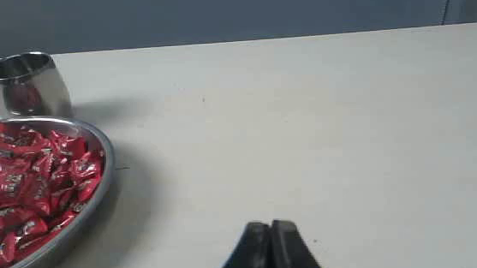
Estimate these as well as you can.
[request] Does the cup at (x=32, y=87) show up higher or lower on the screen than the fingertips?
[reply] Higher
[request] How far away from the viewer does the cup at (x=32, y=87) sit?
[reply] About 44.5 centimeters
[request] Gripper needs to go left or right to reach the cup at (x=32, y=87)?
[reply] Left
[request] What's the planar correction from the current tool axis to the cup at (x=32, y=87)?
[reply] 24.6 centimeters to the left; 3.4 centimeters down
